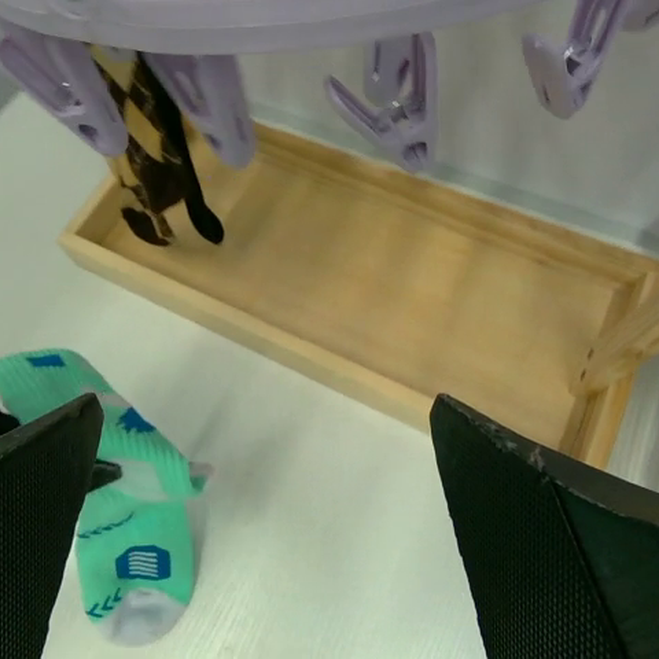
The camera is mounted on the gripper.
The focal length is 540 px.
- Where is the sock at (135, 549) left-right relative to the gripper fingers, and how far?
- 112 mm to the left.
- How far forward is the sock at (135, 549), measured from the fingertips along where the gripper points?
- 65 mm along the approach axis.
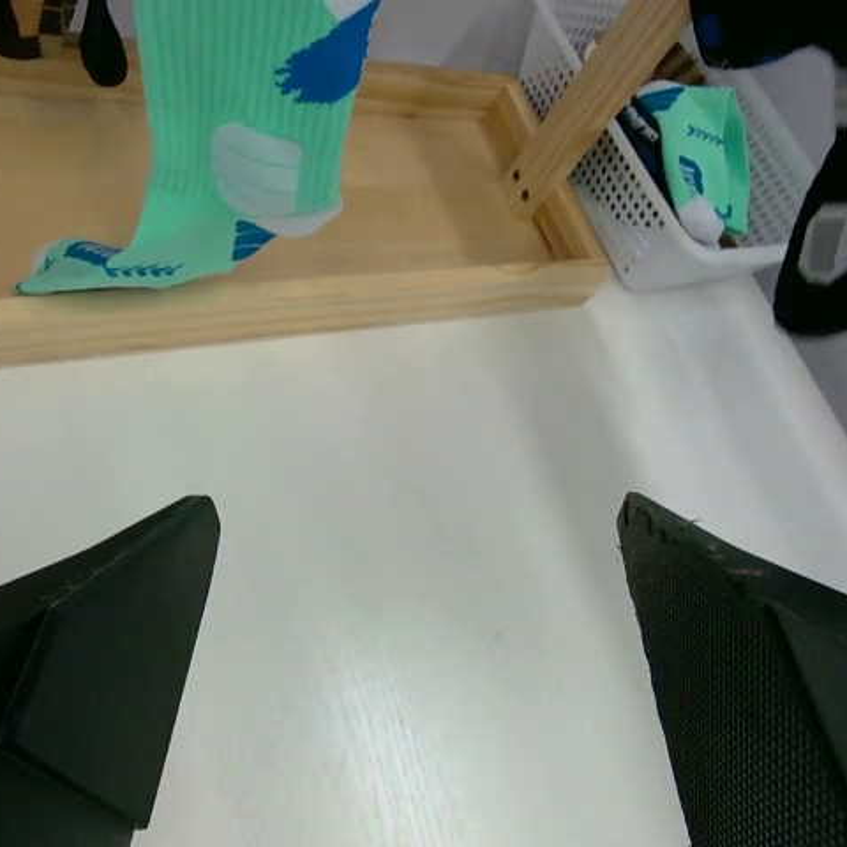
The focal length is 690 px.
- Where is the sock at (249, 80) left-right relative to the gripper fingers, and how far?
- 64 mm to the left.
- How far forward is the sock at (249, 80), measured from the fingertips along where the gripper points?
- 192 mm along the approach axis.
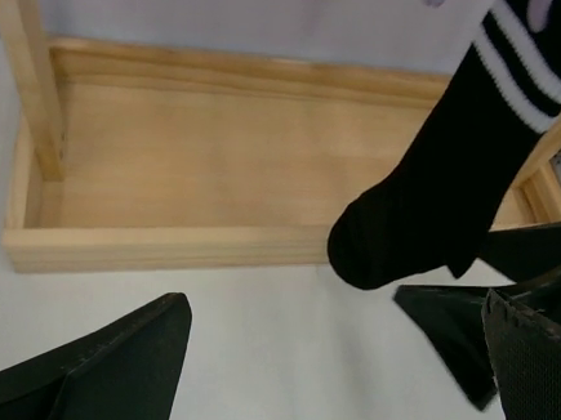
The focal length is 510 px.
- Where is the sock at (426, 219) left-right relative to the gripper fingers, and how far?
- 62 mm to the right.
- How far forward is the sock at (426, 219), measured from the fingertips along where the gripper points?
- 141 mm along the approach axis.
